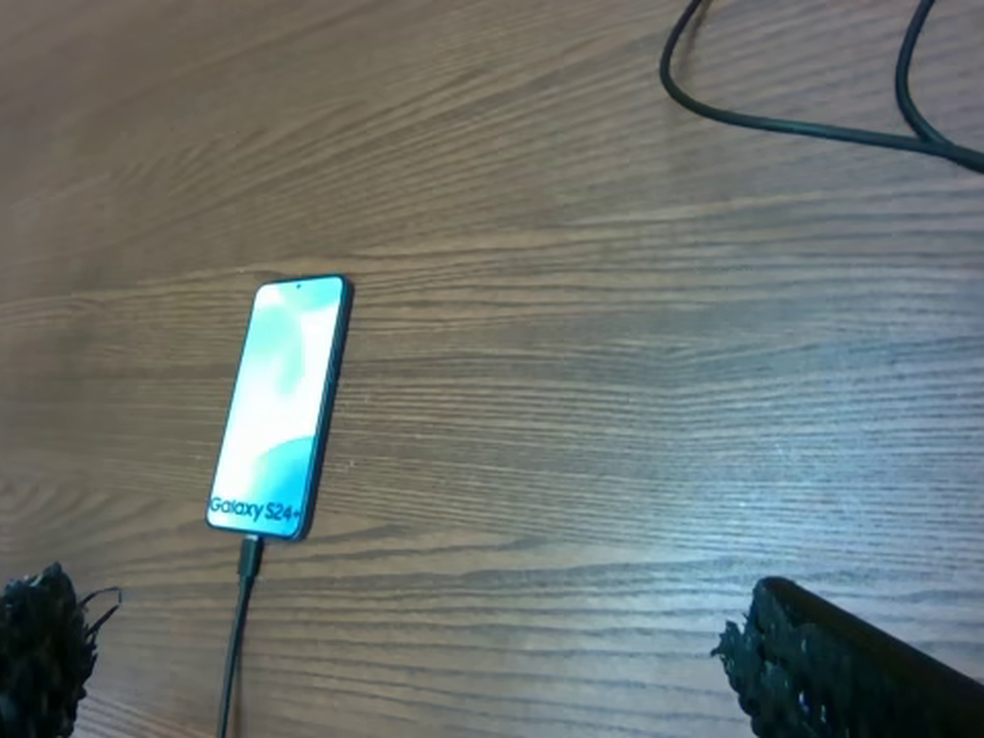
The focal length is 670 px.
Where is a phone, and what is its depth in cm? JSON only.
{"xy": [279, 413], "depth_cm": 39.5}
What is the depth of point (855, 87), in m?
0.30
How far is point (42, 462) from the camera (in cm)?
51.0
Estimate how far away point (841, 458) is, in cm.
25.7
